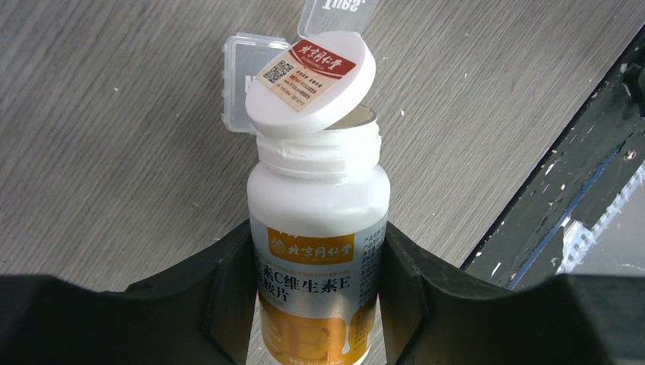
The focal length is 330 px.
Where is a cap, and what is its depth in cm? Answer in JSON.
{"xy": [312, 84], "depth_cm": 8.9}
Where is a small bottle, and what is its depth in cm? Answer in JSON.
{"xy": [319, 182], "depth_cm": 9.5}
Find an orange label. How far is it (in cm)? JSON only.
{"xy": [301, 250], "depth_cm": 9.9}
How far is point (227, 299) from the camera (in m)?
0.093
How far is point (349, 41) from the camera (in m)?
0.093
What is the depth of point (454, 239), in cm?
24.5
